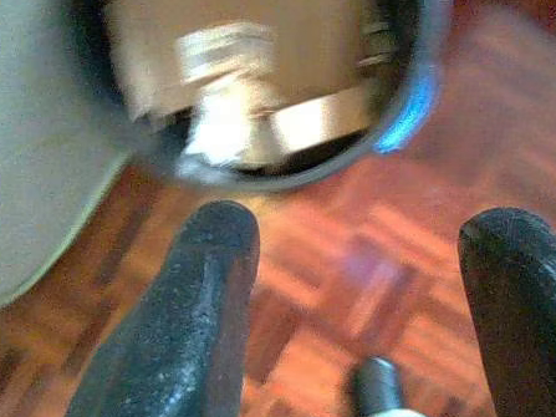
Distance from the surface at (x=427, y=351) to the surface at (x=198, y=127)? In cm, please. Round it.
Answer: 41
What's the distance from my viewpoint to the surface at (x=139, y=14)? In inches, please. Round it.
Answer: 17
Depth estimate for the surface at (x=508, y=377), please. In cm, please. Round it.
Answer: 8
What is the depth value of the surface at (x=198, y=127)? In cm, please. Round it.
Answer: 46
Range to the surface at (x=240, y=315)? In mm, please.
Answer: 81
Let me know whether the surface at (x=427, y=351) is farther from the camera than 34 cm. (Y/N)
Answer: Y
